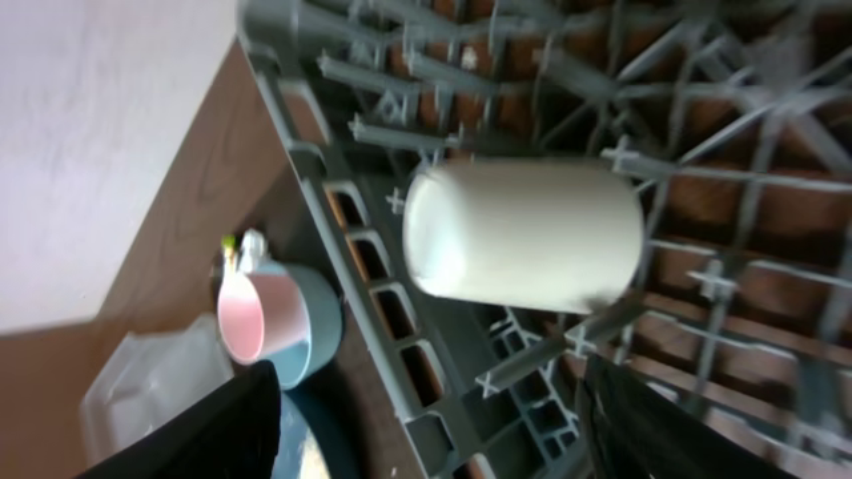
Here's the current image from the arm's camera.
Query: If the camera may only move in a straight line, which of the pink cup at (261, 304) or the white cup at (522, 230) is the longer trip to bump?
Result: The pink cup.
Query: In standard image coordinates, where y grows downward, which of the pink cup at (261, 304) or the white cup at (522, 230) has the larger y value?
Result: The pink cup.
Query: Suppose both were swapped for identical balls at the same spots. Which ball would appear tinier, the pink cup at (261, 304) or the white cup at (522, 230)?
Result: The pink cup.
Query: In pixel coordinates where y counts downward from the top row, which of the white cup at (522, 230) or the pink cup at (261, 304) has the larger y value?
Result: The pink cup.
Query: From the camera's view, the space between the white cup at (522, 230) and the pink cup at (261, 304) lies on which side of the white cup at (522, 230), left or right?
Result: Left.
